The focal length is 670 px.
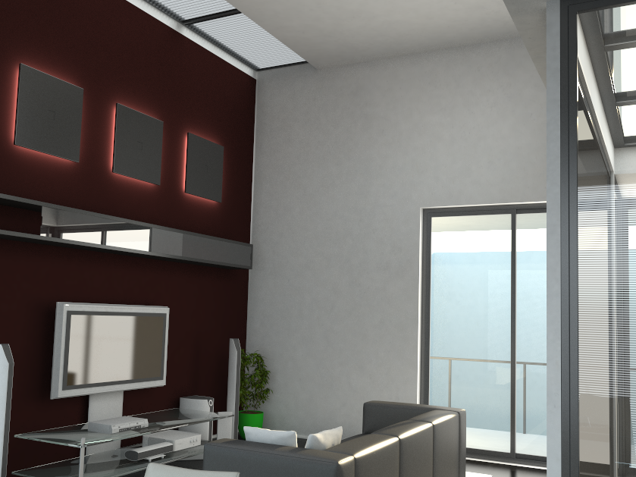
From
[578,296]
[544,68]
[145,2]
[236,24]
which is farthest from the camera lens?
[236,24]

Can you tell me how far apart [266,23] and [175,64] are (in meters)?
1.10

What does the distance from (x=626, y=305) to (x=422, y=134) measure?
215 inches

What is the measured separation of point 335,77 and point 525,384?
4192 mm

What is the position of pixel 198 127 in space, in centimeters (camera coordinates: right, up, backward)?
(-136, 127, -768)

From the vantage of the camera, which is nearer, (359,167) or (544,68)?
(544,68)

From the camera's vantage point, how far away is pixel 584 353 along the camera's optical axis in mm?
2470

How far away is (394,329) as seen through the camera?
7577 mm

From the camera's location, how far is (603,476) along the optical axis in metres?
2.39

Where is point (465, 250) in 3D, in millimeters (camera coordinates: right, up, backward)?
(1614, -135, -7427)

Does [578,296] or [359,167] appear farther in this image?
[359,167]

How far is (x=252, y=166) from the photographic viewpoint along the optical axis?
8.68 meters

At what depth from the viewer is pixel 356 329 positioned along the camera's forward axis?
25.5 feet

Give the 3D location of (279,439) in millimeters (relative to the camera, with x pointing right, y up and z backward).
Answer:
(-236, -1225, -4063)

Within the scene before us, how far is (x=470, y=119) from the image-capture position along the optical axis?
24.5ft

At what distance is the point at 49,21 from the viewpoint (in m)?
5.81

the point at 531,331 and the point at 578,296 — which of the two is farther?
the point at 531,331

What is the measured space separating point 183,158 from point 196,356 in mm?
2217

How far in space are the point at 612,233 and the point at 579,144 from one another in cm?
36

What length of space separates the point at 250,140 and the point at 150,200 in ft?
7.01

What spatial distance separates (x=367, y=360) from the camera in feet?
25.2

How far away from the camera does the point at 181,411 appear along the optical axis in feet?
22.4

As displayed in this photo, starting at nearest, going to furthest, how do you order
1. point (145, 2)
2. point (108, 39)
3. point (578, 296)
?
point (578, 296) < point (108, 39) < point (145, 2)
